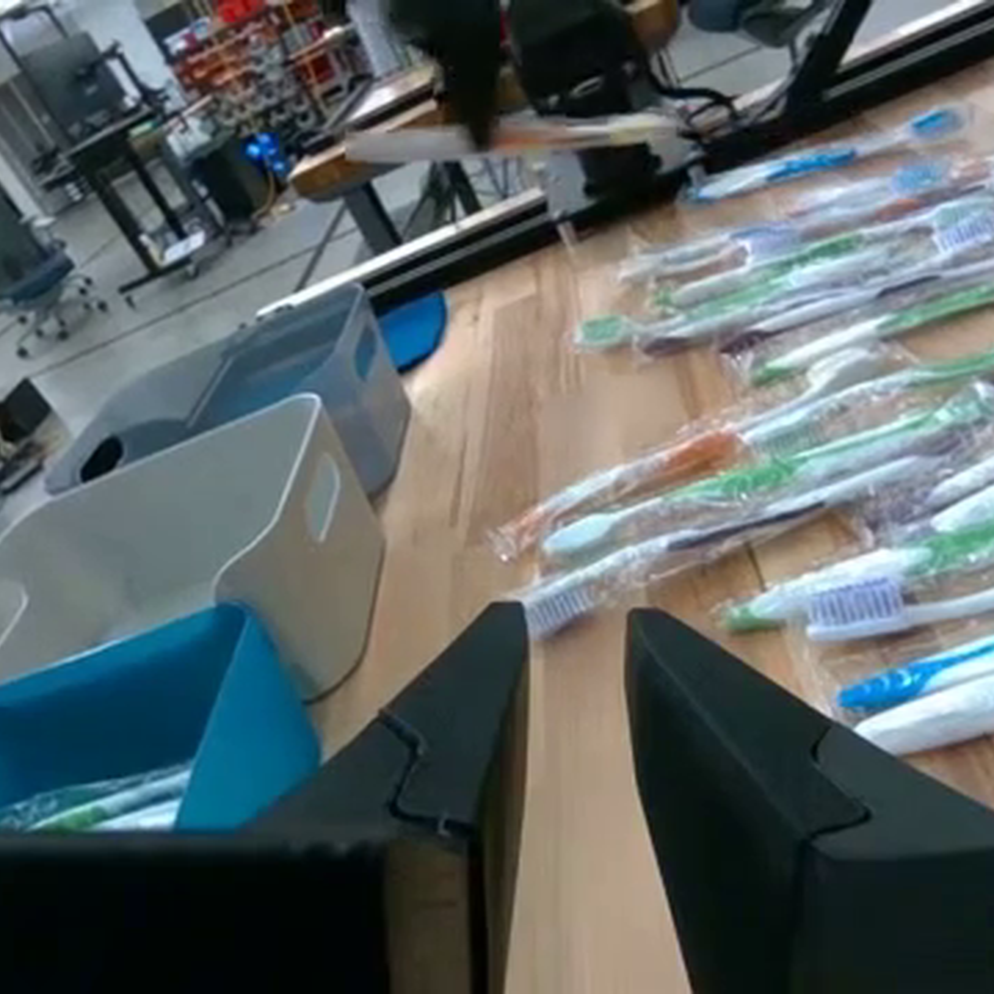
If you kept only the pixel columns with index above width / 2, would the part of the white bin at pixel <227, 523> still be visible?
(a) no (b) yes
a
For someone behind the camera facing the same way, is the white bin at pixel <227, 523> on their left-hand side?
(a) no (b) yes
b
